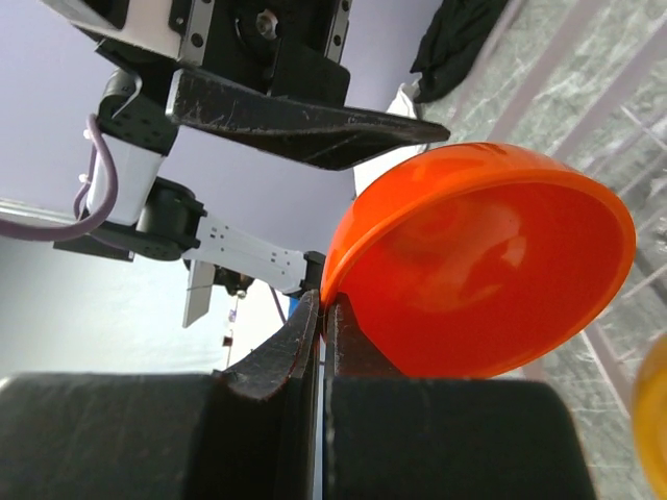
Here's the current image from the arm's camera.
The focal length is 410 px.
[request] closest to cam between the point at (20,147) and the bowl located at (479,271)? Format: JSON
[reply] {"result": "bowl located at (479,271)"}
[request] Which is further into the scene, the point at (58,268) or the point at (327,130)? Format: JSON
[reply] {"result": "point at (58,268)"}
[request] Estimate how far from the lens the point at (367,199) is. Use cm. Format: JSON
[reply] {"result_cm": 13.4}
